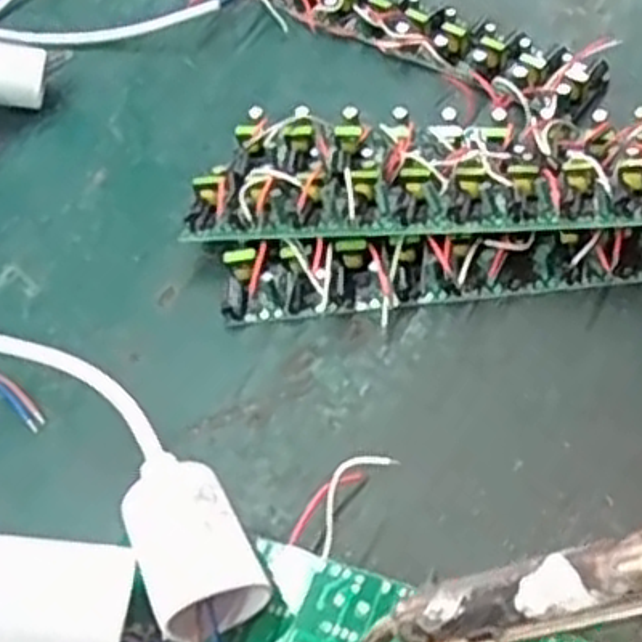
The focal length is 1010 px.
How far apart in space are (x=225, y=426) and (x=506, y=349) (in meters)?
0.101

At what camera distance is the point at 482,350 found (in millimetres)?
359

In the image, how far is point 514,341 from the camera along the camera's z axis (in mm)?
359

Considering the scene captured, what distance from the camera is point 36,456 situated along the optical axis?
0.369 m

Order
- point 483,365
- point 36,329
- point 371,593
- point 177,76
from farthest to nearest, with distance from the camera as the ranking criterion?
point 177,76 → point 36,329 → point 483,365 → point 371,593

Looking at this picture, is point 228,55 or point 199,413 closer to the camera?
point 199,413

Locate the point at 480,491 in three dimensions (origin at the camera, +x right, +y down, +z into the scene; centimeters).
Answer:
(5.2, 5.5, 33.2)

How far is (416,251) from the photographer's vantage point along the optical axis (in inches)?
14.82

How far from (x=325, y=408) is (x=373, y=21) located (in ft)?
0.628

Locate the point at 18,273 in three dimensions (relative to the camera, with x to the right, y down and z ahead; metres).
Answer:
(-0.117, -0.020, 0.415)

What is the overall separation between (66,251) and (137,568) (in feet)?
0.533

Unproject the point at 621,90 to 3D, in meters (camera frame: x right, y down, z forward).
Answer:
(0.130, -0.099, 0.415)

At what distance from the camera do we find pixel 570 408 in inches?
13.39

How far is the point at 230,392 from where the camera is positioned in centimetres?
36.8

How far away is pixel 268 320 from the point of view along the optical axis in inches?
15.08

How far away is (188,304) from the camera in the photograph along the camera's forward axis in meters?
0.394

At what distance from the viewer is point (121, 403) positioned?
0.340 meters

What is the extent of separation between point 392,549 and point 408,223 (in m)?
0.116

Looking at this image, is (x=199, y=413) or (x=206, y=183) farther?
(x=206, y=183)

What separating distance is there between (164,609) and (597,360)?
6.39 inches

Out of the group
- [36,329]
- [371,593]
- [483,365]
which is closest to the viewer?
[371,593]

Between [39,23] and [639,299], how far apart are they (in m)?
0.328

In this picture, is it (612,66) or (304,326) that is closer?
(304,326)
